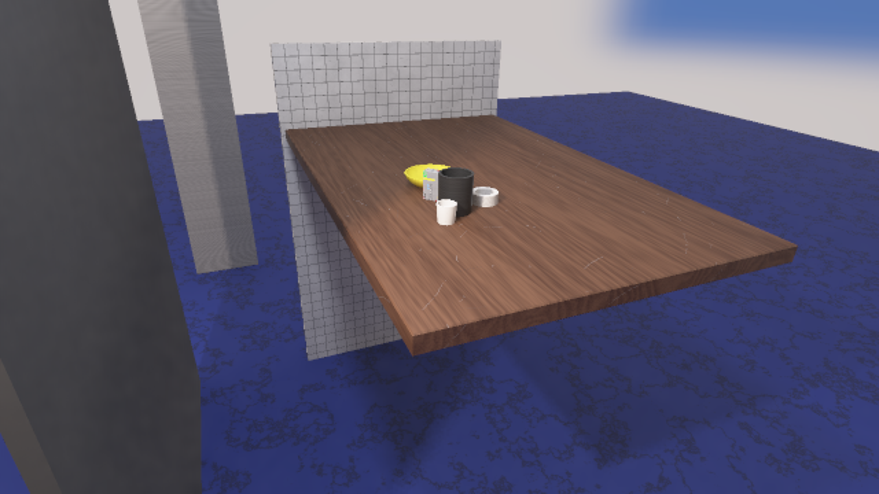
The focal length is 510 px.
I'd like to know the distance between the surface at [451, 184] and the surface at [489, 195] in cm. 9.1
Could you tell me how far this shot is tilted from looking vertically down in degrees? 64
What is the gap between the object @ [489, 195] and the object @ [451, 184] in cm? 1.5
